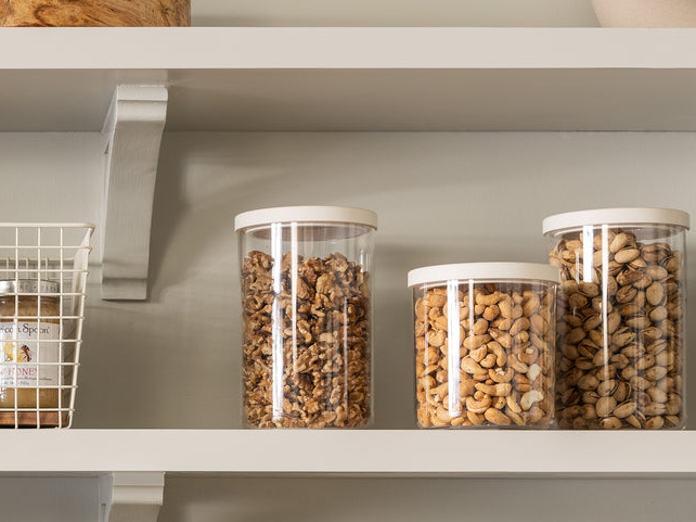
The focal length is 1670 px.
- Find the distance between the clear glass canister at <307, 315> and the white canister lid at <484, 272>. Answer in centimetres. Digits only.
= 14
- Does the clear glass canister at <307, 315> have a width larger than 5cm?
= Yes
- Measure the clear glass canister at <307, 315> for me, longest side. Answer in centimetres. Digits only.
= 17
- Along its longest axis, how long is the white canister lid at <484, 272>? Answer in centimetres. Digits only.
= 12
